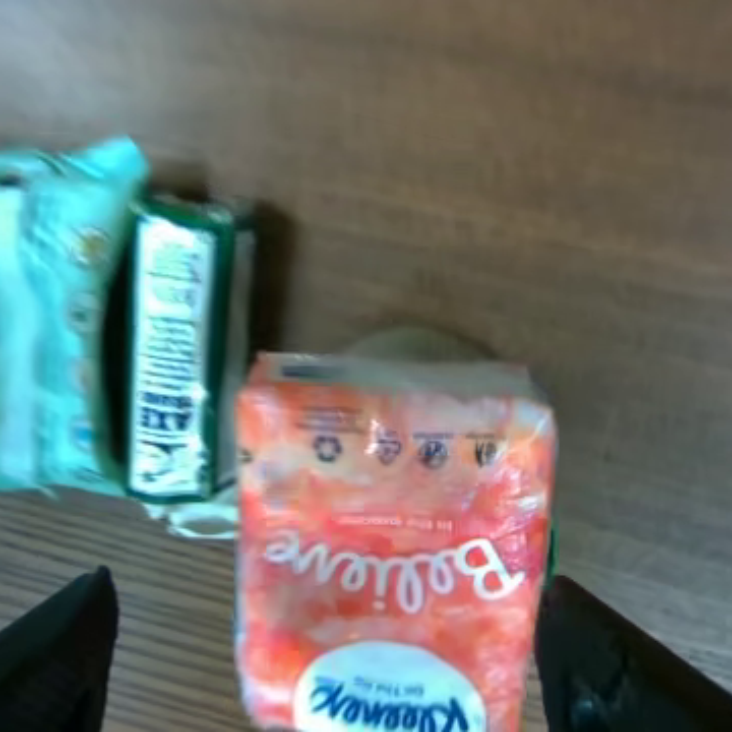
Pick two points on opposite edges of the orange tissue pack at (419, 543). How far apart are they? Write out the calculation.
Physical size ≈ 5.4 cm
Endpoints: (239, 542), (546, 545)
Size in the image = √((546 − 239)² + (545 − 542)²) = 307 px
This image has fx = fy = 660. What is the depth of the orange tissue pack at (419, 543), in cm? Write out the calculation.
Depth = focal length × physical size ÷ size in the image = 660 × 5.4 ÷ 307 = 11.6 cm
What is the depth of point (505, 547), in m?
0.113
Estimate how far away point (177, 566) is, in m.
0.253
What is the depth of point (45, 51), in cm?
21.1
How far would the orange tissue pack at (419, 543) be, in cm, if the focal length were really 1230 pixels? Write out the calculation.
Depth = focal length × physical size ÷ size in the image = 1230 × 5.4 ÷ 307 = 21.6 cm
